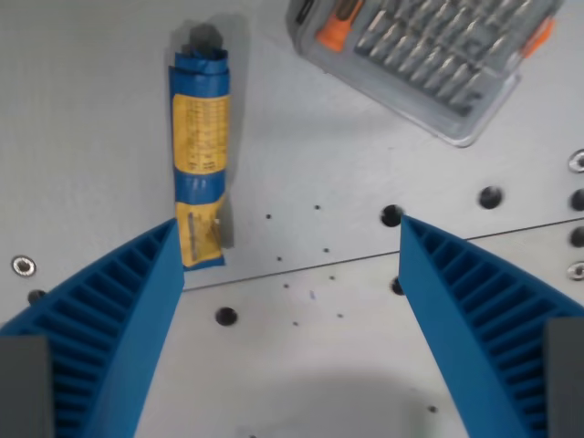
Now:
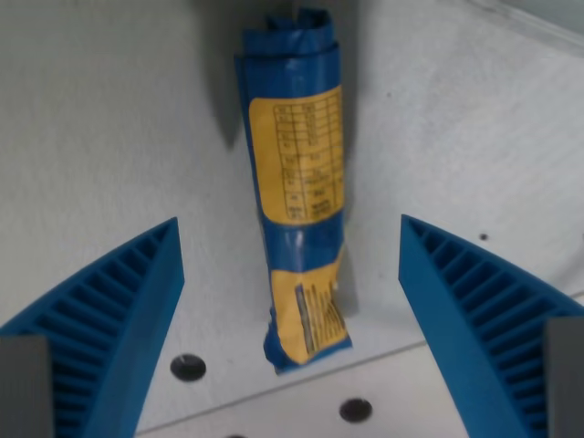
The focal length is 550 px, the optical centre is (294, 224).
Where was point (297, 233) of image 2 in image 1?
[193, 179]
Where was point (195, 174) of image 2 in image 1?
[137, 135]
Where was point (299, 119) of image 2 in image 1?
[200, 110]
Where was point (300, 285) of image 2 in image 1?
[191, 213]
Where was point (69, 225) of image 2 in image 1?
[49, 155]
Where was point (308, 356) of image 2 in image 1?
[193, 262]
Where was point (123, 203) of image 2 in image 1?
[87, 146]
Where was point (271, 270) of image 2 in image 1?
[176, 201]
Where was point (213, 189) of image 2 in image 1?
[147, 146]
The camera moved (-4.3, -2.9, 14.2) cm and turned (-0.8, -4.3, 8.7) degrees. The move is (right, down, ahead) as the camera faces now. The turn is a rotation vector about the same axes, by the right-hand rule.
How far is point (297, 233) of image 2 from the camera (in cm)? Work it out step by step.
Same point in image 1: (193, 179)
Lens distortion: small
Without the rotation = (193, 179) rotated by (0.8, 4.3, -8.7) degrees = (229, 184)
Disparity in x = 229 - 297 = -68 px
Pixels from centre = 229 - 294 = -65 px
Depth = (focal length · move right - pixels from centre · move ahead) / disparity = (550 · (-4.3) - (-65) · 14.2) / (-68) = (-2365 - (-923)) / (-68) = -1442 / (-68) = 21.2 cm
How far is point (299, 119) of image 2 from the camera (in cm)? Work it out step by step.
Same point in image 1: (200, 110)
Lens distortion: small
Without the rotation = (200, 110) rotated by (0.8, 4.3, -8.7) degrees = (225, 116)
Disparity in x = 225 - 299 = -74 px
Pixels from centre = 225 - 294 = -69 px
Depth = (focal length · move right - pixels from centre · move ahead) / disparity = (550 · (-4.3) - (-69) · 14.2) / (-74) = (-2365 - (-979.8)) / (-74) = -1385.2 / (-74) = 18.7 cm
